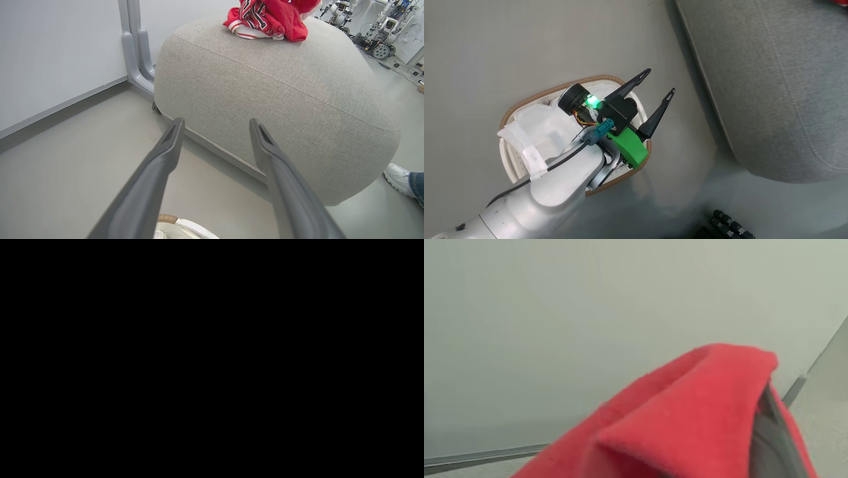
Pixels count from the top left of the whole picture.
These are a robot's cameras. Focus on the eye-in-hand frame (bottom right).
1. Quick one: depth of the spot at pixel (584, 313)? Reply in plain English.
The spot at pixel (584, 313) is at a depth of 61.9 centimetres.
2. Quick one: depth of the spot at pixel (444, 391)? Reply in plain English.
The spot at pixel (444, 391) is at a depth of 61.7 centimetres.
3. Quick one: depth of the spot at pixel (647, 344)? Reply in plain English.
The spot at pixel (647, 344) is at a depth of 72.3 centimetres.
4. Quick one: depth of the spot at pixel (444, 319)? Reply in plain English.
The spot at pixel (444, 319) is at a depth of 54.3 centimetres.
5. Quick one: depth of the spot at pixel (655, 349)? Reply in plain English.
The spot at pixel (655, 349) is at a depth of 74.0 centimetres.
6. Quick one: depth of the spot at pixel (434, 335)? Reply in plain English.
The spot at pixel (434, 335) is at a depth of 55.3 centimetres.
